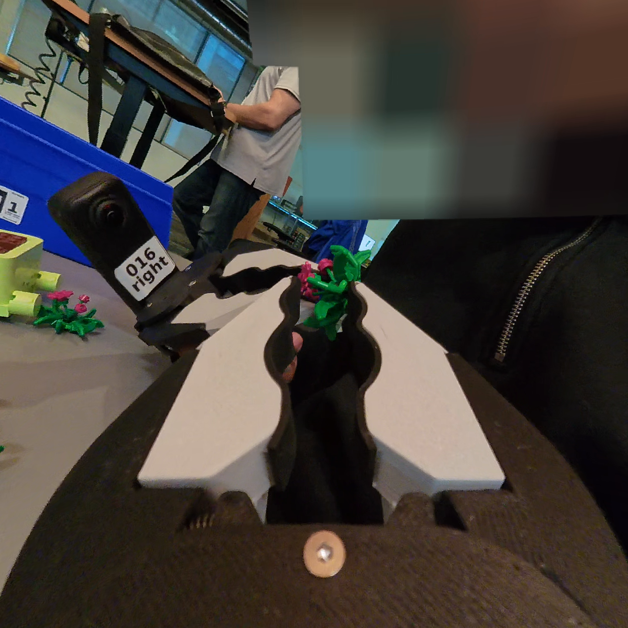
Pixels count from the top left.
depth offset the person at pixel 255,150 relative to the small flower sprig at pixel 67,313 = 59 inches.
viewer distance to the grey table at pixel 24,376 = 8 inches.
distance from camera to the blue bin at pixel 24,164 = 13 inches.
point-to-point distance the point at 135,274–the grey table at pixel 24,376 = 3 inches.
range the small flower sprig at pixel 67,313 to the blue bin at pixel 24,164 = 7 inches.
the point at 408,286/the point at 211,3 closer to camera = The point at 408,286.
Euclidean the person at pixel 255,150–the point at 211,3 = 198 inches.
distance from camera to the point at 225,459 = 3 inches.
